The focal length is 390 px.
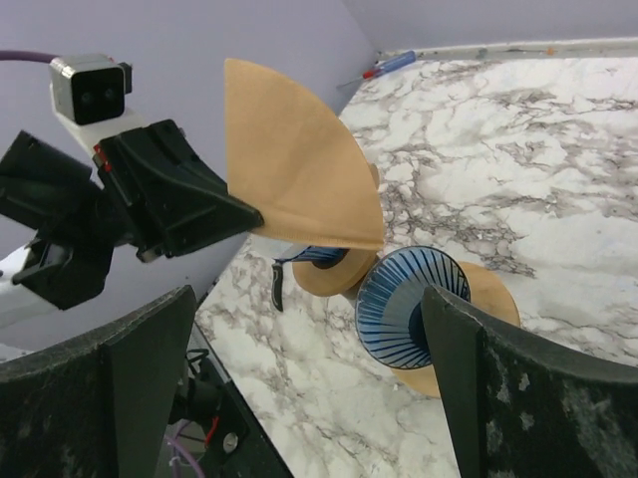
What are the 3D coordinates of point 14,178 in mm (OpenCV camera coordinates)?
(-234, -48, 294)

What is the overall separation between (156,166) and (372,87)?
67.7 cm

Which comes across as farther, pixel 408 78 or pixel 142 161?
pixel 408 78

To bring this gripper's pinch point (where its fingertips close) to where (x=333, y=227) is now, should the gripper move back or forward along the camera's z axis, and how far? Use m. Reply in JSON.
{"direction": "forward", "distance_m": 0.101}

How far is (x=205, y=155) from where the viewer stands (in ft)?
2.617

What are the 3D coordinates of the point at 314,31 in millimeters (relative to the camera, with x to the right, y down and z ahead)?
(-16, -454, 836)

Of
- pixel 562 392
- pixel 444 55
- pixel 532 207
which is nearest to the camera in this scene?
pixel 562 392

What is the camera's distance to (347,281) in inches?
16.67

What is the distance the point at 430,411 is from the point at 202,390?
36.9 centimetres

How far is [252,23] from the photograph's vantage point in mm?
760

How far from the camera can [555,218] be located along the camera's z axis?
46.4 centimetres

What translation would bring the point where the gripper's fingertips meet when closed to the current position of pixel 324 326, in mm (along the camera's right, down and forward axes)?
(10, 110, 453)

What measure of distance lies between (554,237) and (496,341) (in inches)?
17.07

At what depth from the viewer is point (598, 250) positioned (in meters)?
0.418

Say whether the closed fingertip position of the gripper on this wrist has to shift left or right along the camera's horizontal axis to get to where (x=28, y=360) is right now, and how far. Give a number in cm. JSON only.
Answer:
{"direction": "left", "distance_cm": 5.6}

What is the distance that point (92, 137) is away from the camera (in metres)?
0.285

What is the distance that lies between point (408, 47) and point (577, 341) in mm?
701

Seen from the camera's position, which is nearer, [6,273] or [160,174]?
[160,174]

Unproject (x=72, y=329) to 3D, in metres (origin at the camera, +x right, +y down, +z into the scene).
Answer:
(-0.498, 0.174, 0.771)

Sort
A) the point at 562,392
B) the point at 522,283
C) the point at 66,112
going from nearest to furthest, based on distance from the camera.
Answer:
the point at 562,392 → the point at 66,112 → the point at 522,283

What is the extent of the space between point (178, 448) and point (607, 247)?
2.277ft

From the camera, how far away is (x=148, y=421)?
0.110 meters

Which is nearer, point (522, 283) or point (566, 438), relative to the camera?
point (566, 438)

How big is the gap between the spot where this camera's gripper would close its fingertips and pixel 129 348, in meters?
0.067

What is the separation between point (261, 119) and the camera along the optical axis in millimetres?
246

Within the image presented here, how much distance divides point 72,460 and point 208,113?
2.548 ft

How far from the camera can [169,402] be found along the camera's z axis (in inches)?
4.93
